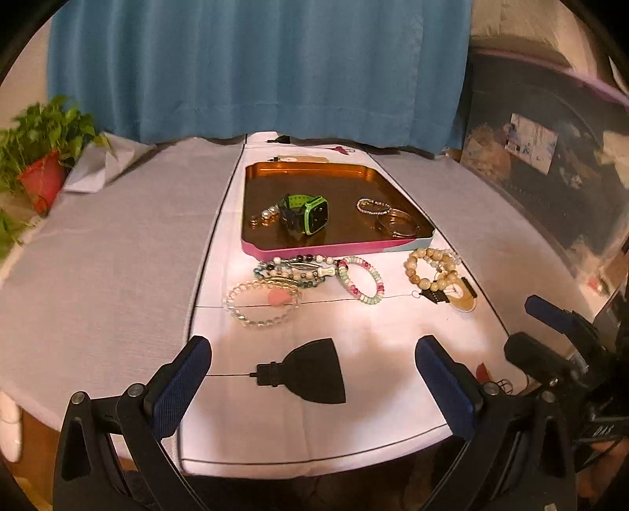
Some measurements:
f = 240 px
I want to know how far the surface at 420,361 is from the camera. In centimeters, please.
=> about 10.0 cm
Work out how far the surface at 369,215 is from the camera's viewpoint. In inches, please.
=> about 13.6 in
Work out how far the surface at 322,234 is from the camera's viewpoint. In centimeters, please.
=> about 30.2 cm
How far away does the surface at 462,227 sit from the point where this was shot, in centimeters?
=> about 35.5 cm
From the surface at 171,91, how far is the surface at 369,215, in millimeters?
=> about 605 mm
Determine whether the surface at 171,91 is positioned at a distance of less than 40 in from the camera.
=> yes
